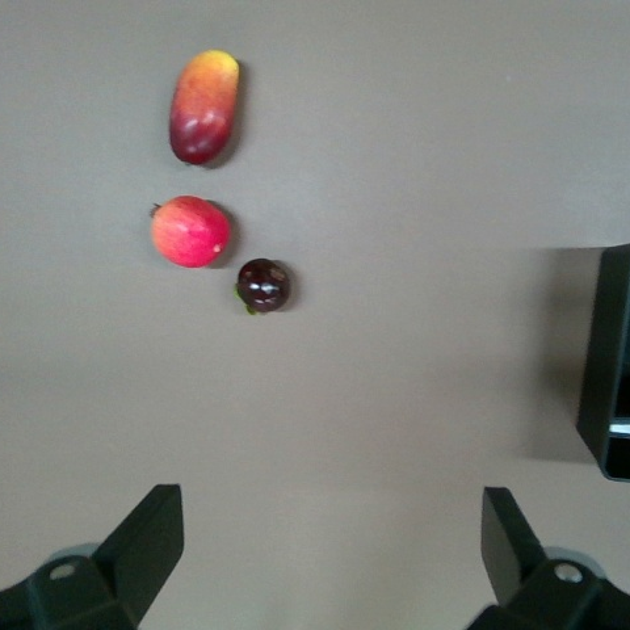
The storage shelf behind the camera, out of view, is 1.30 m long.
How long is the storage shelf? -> The storage shelf is 1.30 m long.
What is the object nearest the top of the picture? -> It is a mango, or a model of one, with red and yellow skin.
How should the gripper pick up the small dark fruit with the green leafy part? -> Gently, with a light grip around its sides.
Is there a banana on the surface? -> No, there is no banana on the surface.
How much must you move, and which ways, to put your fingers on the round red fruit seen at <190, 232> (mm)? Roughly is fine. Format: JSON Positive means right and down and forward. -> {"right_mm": -173, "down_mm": -122, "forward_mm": 384}
